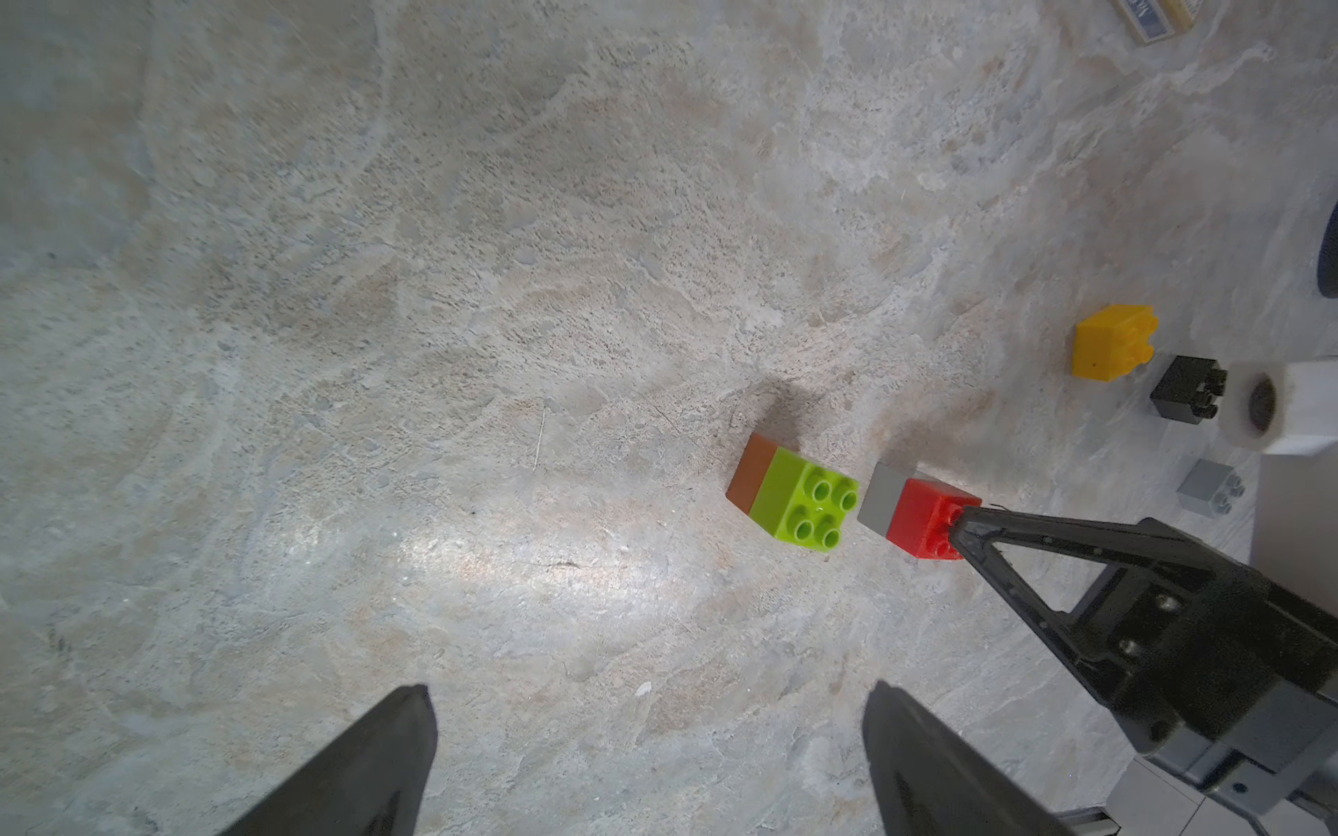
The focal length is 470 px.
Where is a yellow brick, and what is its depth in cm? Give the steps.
Pixel: (1112, 350)
Edge pixels: (1113, 379), (1117, 304)
Apparent span = √((1117 − 1113)² + (379 − 304)²) = 75 px
Physical span ≈ 4.0 cm
Distance from the camera = focal length × physical span / apparent span = 470 × 4.0 / 75 = 25.1 cm
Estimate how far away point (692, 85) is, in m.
0.156
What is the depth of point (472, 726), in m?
0.200
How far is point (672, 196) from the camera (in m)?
0.165
